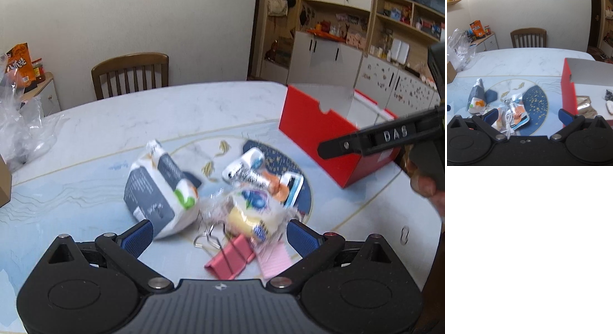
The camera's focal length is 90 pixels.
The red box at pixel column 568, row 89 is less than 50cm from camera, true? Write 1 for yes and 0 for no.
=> 1
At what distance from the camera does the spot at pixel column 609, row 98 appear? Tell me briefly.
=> Estimated at 24.8cm.
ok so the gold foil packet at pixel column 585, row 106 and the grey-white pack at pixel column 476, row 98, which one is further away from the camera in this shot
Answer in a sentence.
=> The grey-white pack is further.
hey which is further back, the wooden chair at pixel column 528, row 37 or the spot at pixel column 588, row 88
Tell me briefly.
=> Farther: the wooden chair at pixel column 528, row 37
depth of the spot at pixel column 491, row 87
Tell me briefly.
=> Approximately 36.7cm.
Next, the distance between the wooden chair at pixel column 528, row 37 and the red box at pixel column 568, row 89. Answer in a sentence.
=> It comes to 112.6cm.
